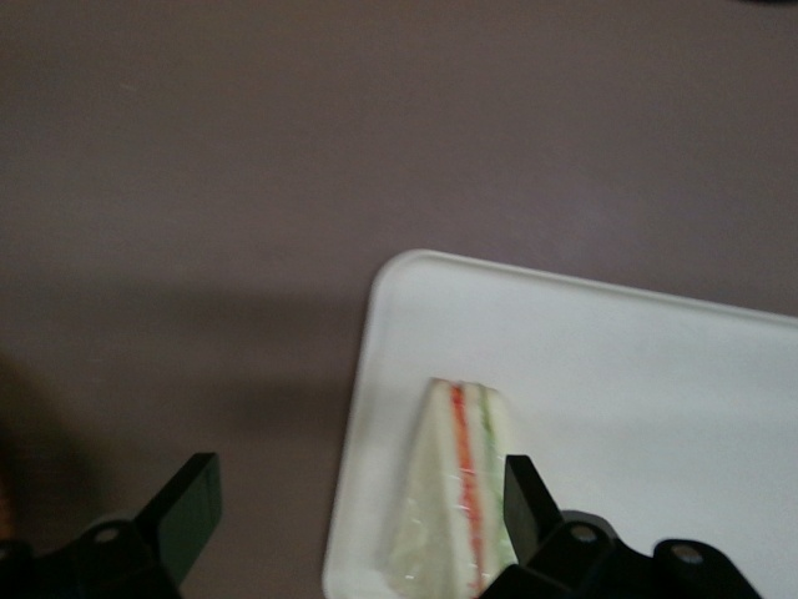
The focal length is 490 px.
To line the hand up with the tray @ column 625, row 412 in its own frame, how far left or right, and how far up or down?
17.2 centimetres right and 5.3 centimetres down

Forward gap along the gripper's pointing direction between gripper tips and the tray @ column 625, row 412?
17.3 centimetres

